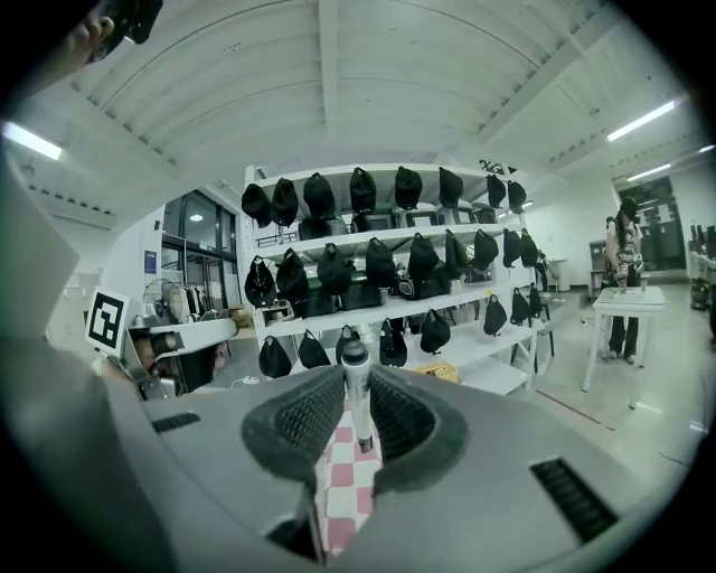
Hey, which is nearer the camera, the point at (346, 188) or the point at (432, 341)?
The point at (432, 341)
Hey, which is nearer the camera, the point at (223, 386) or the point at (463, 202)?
The point at (463, 202)
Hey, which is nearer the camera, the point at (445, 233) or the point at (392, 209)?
The point at (445, 233)
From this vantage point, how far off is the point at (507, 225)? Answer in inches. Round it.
37 inches
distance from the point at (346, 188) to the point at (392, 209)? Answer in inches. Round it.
13 inches
